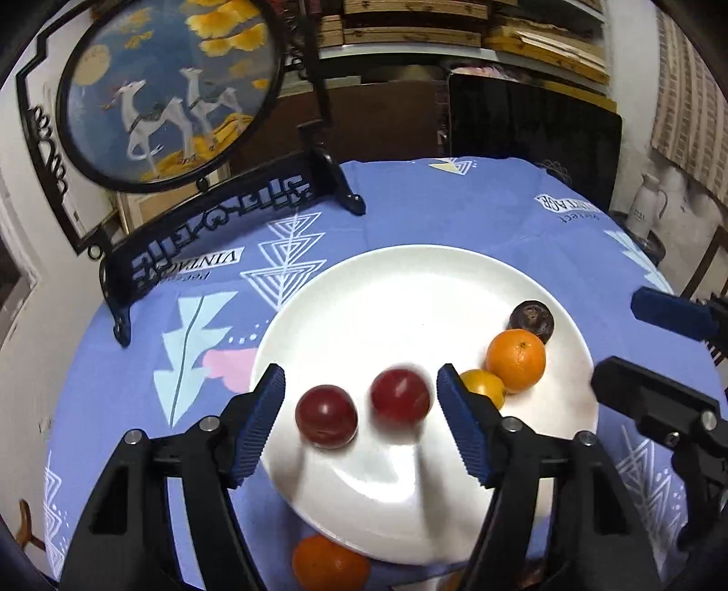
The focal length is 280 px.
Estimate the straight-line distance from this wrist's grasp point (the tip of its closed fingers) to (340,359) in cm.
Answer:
8.8

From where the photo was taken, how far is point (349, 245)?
1.101 feet

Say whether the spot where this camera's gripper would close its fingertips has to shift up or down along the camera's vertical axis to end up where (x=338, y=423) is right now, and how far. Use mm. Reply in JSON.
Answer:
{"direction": "down", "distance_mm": 37}

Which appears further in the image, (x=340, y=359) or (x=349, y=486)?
(x=340, y=359)

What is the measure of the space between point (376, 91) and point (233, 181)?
0.815 meters

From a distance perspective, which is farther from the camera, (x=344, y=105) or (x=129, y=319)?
(x=344, y=105)

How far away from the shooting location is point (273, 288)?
293 millimetres

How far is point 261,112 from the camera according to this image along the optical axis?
11.19 inches

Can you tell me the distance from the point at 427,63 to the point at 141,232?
3.767 feet

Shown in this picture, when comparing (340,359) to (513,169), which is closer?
(340,359)

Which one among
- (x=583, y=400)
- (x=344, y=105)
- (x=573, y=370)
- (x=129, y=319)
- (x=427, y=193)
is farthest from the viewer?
(x=344, y=105)

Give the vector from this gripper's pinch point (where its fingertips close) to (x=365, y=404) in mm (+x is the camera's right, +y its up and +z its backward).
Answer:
(4, -41, -59)

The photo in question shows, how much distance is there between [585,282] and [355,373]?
275mm

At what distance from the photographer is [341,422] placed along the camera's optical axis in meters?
0.151

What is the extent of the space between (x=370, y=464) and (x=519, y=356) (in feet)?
0.396

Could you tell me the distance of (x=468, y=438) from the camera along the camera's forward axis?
0.079 meters

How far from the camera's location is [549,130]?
31.05 inches

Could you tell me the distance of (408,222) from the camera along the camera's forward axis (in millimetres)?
358

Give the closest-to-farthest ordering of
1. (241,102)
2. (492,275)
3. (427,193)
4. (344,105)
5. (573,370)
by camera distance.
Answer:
(573,370) → (492,275) → (241,102) → (427,193) → (344,105)

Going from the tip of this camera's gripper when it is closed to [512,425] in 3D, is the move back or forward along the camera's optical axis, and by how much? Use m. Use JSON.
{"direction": "back", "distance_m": 0.060}

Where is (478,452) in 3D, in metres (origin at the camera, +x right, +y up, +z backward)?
(0.035, -0.046, -0.069)

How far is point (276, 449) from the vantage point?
15.0 cm

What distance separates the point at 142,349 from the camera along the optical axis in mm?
252

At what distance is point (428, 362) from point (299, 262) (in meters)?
0.192

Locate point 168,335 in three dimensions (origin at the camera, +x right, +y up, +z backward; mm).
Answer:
(-216, -41, -261)

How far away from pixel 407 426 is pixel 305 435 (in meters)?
0.062

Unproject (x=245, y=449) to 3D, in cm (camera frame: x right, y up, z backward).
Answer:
(-3.5, -4.6, -7.2)
